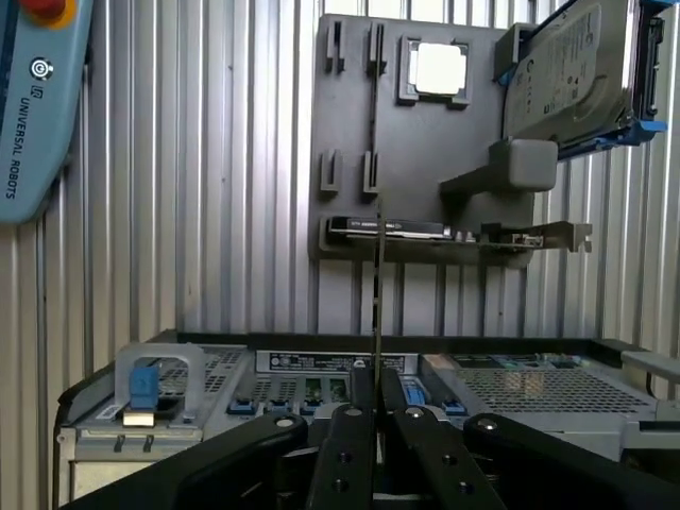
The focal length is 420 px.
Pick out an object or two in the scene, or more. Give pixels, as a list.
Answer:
- thin stick (377, 286)

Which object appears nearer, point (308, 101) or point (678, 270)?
point (308, 101)

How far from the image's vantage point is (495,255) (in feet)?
1.266

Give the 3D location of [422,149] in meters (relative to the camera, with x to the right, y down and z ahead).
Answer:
(0.075, -0.100, 0.376)

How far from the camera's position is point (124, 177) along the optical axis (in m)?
0.365

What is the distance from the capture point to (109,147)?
36.4 centimetres

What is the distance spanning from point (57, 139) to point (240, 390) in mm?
242

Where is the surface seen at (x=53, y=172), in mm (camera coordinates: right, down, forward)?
(-229, -70, 331)

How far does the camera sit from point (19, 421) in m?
0.365

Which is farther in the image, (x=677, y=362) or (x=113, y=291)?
(x=113, y=291)

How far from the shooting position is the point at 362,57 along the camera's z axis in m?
0.370

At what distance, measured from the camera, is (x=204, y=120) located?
370mm

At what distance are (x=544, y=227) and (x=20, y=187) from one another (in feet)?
1.315

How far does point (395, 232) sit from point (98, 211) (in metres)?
0.261

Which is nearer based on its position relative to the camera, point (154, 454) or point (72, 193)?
point (154, 454)

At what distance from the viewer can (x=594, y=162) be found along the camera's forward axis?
0.398 meters

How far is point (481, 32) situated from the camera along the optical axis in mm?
376

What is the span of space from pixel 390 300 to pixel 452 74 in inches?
8.14
